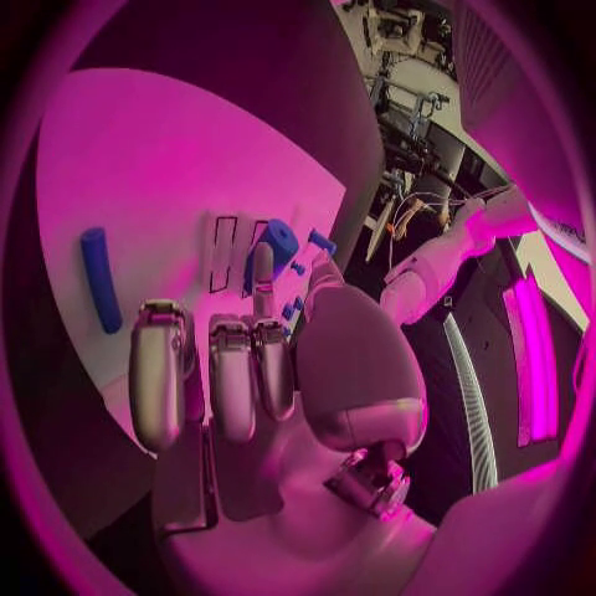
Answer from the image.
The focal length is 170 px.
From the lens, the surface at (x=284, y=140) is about 5 inches away.
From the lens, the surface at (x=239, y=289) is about 6 inches away.
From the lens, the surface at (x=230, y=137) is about 4 inches away.
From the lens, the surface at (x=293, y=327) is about 17 inches away.
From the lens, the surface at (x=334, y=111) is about 6 inches away.
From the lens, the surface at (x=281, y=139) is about 5 inches away.
